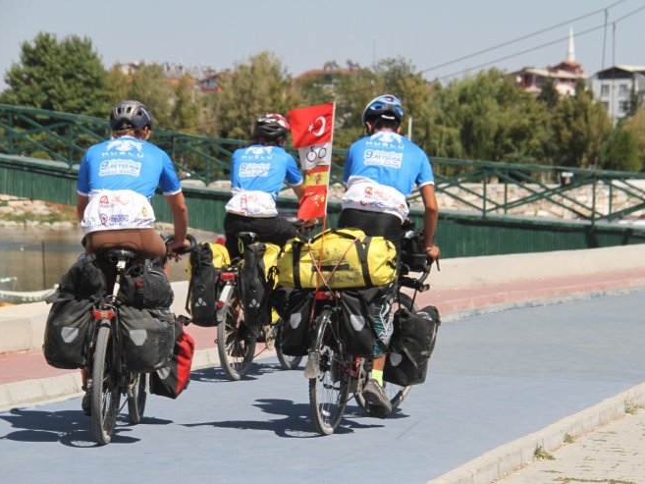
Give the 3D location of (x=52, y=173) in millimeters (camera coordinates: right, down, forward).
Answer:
(-6165, -1569, 32581)

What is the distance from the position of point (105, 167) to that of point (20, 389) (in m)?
2.03

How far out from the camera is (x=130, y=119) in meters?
8.08

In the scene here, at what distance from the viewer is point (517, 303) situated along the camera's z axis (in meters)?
17.6

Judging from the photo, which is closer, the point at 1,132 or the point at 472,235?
the point at 472,235

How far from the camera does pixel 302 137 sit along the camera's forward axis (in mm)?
11345

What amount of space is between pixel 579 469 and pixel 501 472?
1.59ft

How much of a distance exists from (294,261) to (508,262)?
12408mm

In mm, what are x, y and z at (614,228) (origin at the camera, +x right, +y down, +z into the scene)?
(6245, -294, 30467)

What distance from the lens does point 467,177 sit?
3144 cm

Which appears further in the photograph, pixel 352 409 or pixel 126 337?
pixel 352 409

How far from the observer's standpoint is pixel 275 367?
37.1 ft

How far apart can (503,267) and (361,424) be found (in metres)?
11.8

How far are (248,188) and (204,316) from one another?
3.67 feet

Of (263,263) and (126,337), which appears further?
(263,263)

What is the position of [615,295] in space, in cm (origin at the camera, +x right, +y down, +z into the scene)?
(403, 73, 1959)

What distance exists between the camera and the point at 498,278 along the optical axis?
65.3ft

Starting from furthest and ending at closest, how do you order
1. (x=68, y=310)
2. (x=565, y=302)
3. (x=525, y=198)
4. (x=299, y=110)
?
1. (x=525, y=198)
2. (x=565, y=302)
3. (x=299, y=110)
4. (x=68, y=310)

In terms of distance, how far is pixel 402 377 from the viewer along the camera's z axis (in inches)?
333

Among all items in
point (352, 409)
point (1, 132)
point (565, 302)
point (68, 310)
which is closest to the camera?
point (68, 310)

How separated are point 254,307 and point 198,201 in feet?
74.9

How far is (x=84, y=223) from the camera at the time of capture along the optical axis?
7.80m

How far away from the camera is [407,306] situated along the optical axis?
8801 mm
